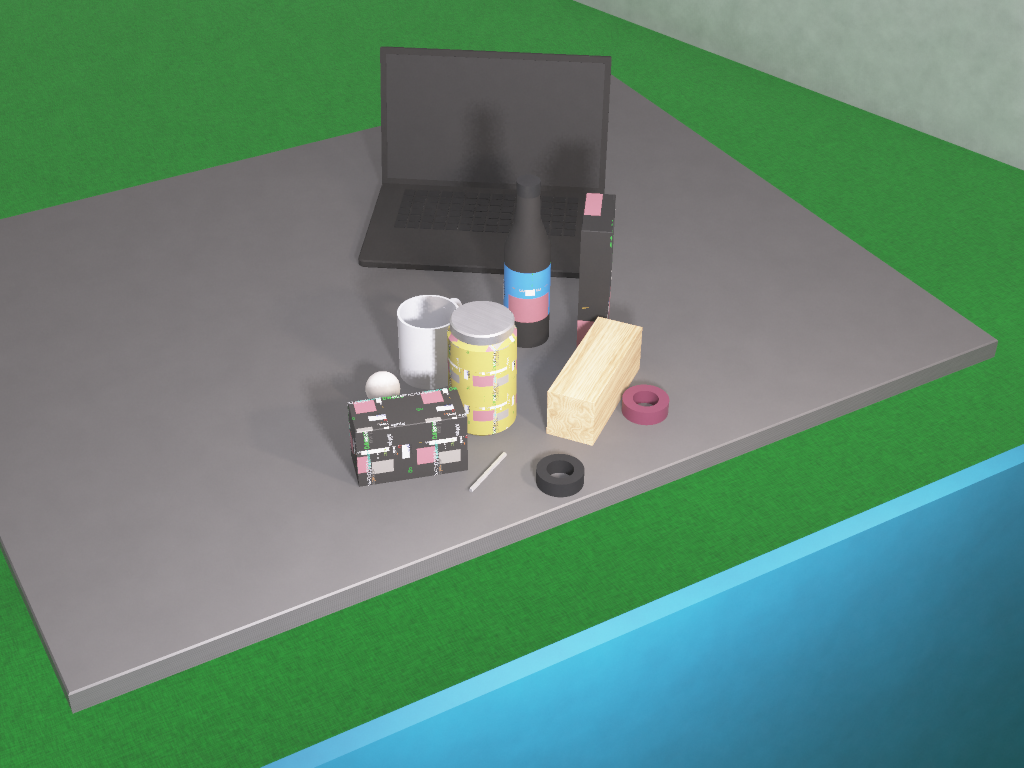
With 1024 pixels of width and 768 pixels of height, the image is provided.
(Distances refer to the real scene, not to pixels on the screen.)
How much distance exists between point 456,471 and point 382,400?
12.1 cm

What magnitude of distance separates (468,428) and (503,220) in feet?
1.621

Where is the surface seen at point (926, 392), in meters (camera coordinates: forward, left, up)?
(3.445, -0.959, -0.020)

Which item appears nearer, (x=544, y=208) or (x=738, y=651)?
(x=738, y=651)

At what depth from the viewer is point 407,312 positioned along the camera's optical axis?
6.152 feet

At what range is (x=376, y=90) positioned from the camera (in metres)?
4.703

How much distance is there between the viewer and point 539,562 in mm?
2978

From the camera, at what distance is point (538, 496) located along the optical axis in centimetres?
170.7

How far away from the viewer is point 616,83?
2587 mm

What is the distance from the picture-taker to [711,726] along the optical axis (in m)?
1.391

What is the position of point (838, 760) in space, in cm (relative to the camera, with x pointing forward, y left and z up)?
(155.9, -34.2, -39.4)

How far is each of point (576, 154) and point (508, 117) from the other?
0.115 meters

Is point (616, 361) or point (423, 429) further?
point (616, 361)

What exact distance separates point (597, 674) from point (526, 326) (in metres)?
0.745

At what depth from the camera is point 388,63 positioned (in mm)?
2191

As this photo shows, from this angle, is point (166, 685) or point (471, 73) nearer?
point (471, 73)

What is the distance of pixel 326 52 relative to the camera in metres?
4.931
